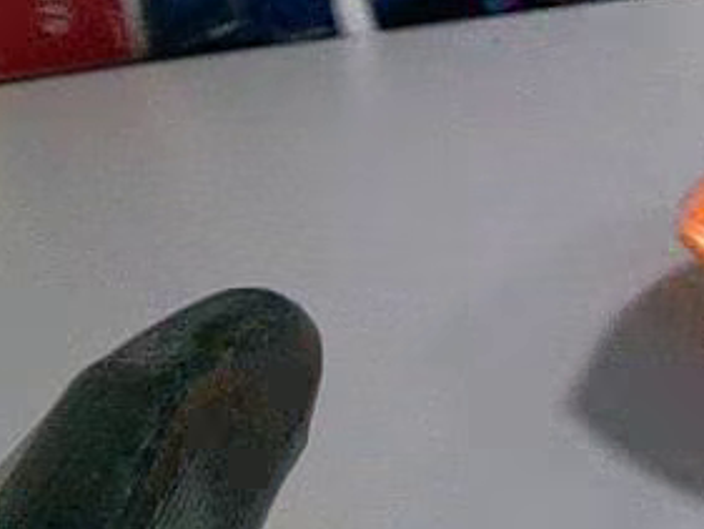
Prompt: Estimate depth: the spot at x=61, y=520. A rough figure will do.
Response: about 7 cm

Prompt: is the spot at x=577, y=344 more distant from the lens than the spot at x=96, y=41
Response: nope

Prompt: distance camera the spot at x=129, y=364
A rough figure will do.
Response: about 8 cm

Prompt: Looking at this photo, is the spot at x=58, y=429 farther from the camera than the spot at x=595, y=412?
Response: nope

